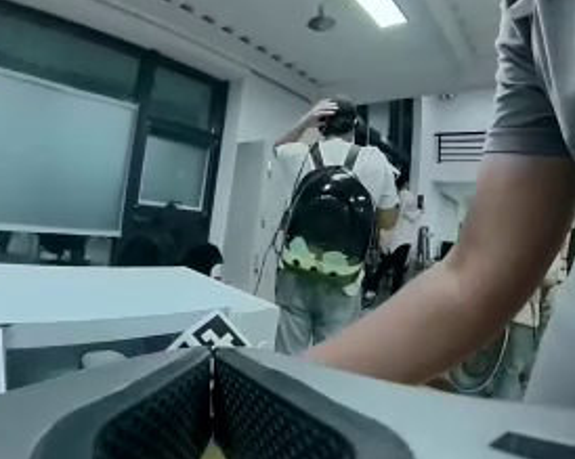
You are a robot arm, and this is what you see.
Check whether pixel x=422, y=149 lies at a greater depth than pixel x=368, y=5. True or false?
True
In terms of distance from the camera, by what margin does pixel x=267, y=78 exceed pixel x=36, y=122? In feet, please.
4.7 feet
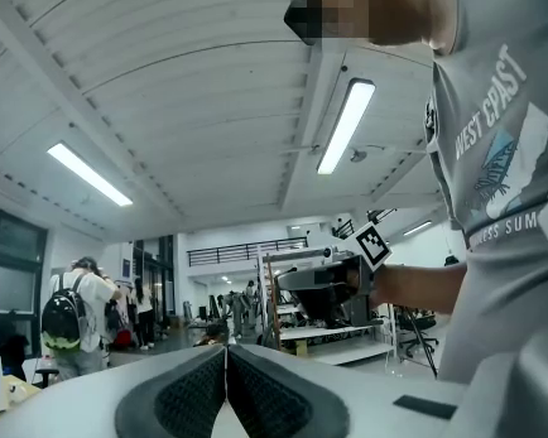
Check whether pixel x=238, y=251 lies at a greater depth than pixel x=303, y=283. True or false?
True
